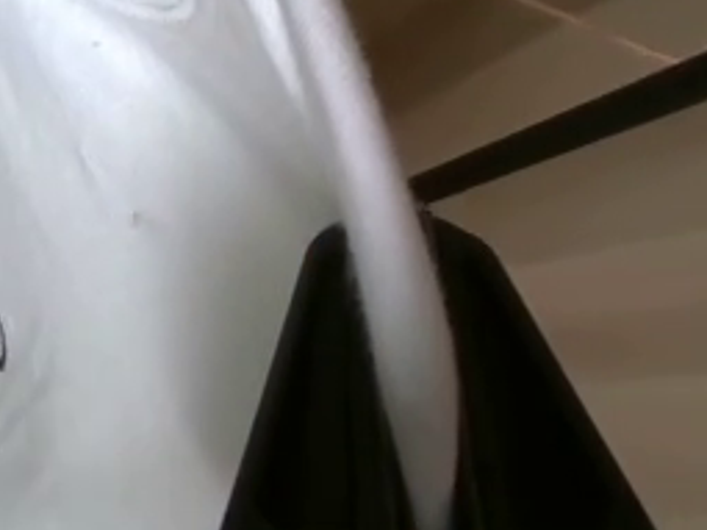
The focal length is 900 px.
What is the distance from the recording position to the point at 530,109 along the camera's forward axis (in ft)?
3.110

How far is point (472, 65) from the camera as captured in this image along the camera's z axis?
990 millimetres

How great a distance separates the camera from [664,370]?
3.216ft

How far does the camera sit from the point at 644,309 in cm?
96.3

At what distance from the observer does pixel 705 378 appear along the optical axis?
3.081 feet

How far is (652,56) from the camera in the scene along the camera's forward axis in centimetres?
80.3
